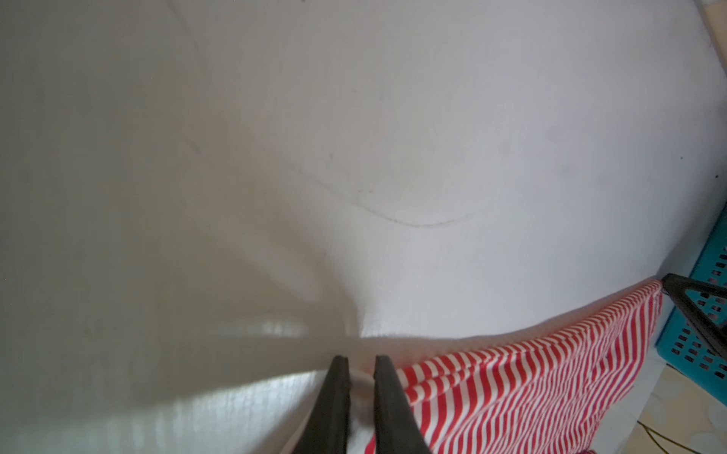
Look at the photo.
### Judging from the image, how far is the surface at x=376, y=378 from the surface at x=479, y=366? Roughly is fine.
Approximately 9 cm

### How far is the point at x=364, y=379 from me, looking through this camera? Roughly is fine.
Approximately 10 cm

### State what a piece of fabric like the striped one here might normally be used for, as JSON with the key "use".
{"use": "wiping or drying things"}

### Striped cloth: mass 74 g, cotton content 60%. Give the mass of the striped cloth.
The striped cloth has a mass of 74 g.

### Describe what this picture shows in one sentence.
Dark gripper fingers are at the bottom edge near a red-and-white striped cloth on a plain pale surface, with another dark tip touching the cloth's far end and a teal perforated object at the right.

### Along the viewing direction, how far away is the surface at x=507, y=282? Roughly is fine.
Approximately 14 cm

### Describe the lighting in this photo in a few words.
Dim and uneven, with soft shadows

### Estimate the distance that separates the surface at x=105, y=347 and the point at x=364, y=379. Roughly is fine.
Approximately 8 cm

